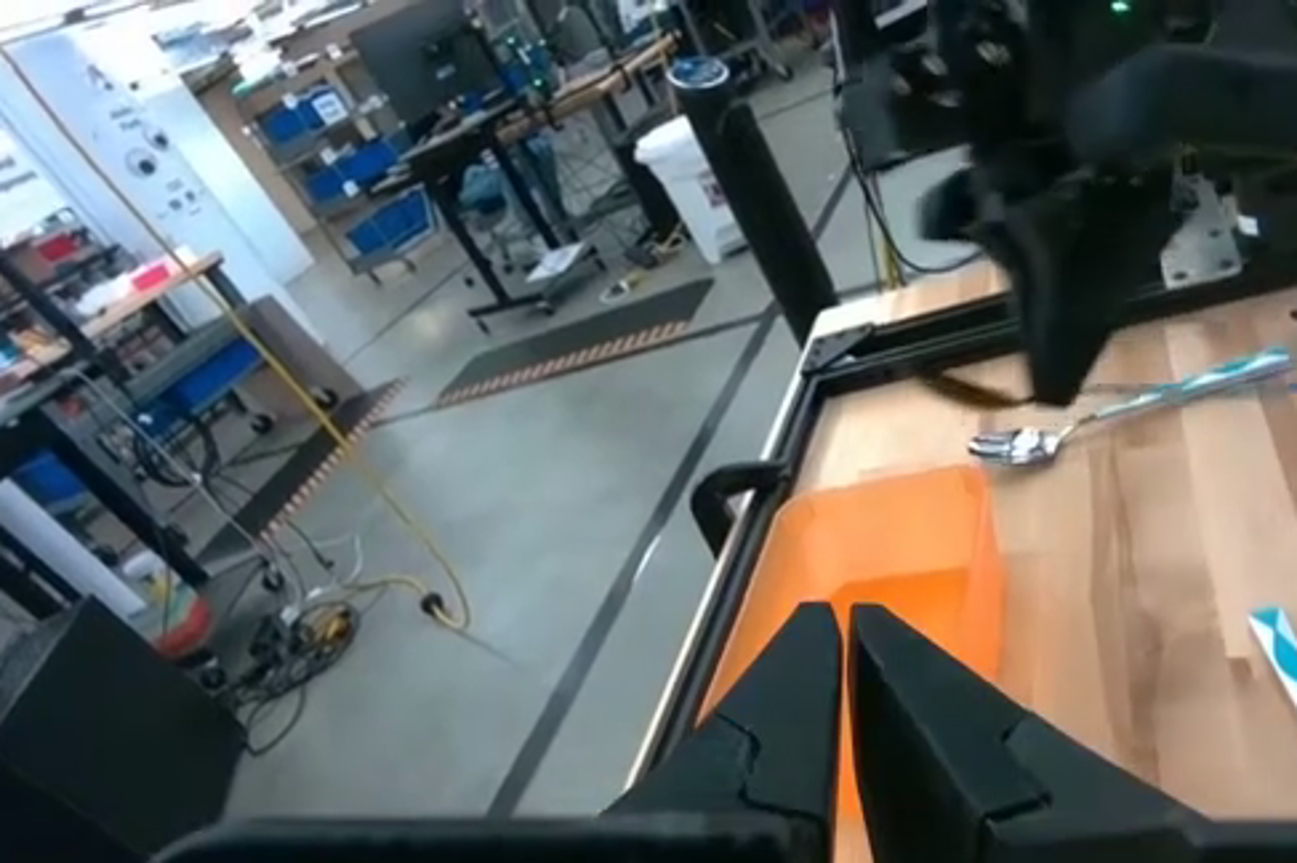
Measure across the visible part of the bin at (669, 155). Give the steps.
Actual span ≈ 62.1 cm
Edge pixels: (657, 130), (720, 256)
Apparent span = √((720 − 657)² + (256 − 130)²) = 141 px
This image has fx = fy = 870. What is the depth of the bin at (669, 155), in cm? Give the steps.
Distance = focal length × actual span / apparent span = 870 × 62.1 / 141 = 383.2 cm
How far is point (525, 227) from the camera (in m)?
5.18
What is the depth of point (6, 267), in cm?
254.2
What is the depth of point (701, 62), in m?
1.90
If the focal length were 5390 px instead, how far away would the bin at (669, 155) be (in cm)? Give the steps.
Distance = focal length × actual span / apparent span = 5390 × 62.1 / 141 = 2373.9 cm
